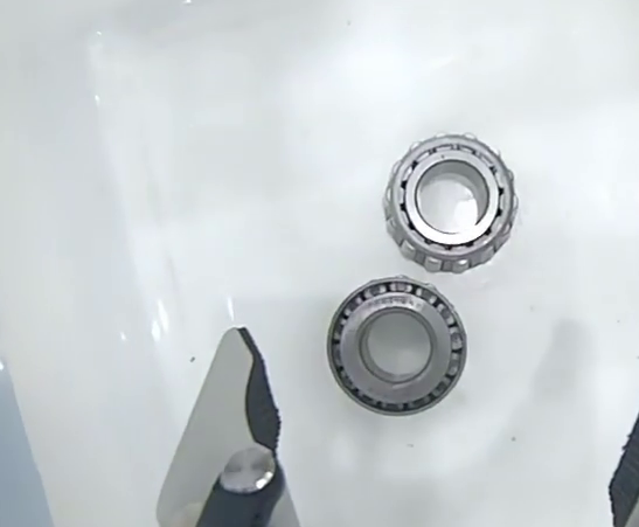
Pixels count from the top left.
(1) Depth to point column 442, row 347, please. (Unit: cm) Tell me briefly.
Solution: 14.9 cm or so.
(2) Depth to point column 581, row 180, please. (Unit: cm) Tell me briefly.
Solution: 15.6 cm or so.
(3) Depth to point column 180, row 102, please. (Unit: cm) Tell me briefly.
Solution: 18.4 cm or so.
(4) Depth to point column 436, row 139, please. (Unit: cm) Tell me briefly.
Solution: 15.3 cm or so.
(5) Depth to point column 130, row 284, please. (Unit: cm) Tell me briefly.
Solution: 18.4 cm or so.
